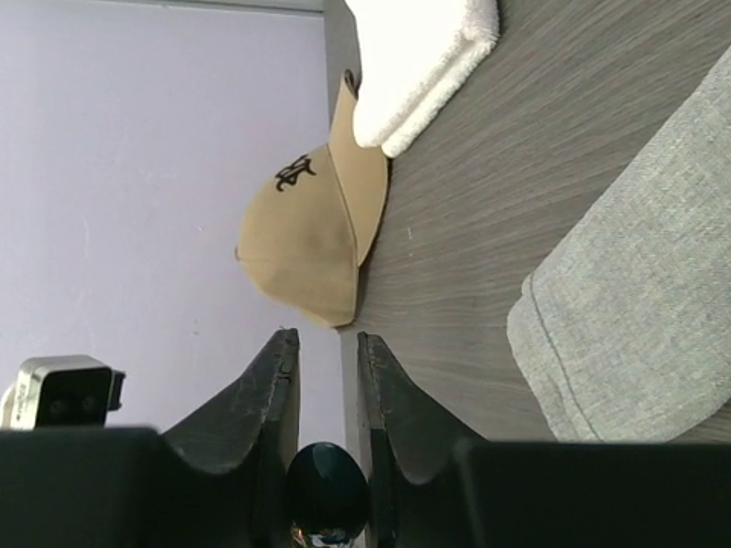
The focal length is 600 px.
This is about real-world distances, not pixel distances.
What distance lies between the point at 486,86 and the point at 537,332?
0.17m

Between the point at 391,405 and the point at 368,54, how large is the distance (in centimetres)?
42.5

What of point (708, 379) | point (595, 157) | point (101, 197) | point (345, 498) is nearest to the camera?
point (345, 498)

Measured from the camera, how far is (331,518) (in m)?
0.11

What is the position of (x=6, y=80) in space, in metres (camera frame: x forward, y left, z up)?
(0.686, 0.424, 0.229)

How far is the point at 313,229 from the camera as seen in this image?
0.57 meters

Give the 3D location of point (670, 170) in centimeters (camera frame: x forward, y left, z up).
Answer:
(19.9, -10.0, 3.4)

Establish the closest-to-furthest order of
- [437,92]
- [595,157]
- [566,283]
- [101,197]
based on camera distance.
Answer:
[566,283], [595,157], [437,92], [101,197]

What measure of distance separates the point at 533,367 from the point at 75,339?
1.961ft

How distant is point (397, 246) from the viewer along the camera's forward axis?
521 mm

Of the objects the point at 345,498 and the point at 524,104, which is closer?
the point at 345,498

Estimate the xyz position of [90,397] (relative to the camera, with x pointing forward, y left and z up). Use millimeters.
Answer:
(317, 149, -67)

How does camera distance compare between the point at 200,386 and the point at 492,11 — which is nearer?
the point at 492,11

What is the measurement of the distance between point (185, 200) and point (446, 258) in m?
0.43

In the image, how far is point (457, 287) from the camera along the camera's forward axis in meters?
0.41

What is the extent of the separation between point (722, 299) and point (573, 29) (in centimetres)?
16.0

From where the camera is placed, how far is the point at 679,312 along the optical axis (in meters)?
0.20

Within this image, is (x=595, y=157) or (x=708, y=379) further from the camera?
(x=595, y=157)

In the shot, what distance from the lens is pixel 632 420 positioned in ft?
0.73

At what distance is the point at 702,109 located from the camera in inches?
7.33

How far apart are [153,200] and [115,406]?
44.3 cm

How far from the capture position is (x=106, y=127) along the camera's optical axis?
28.18 inches

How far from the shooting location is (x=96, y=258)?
2.314 ft
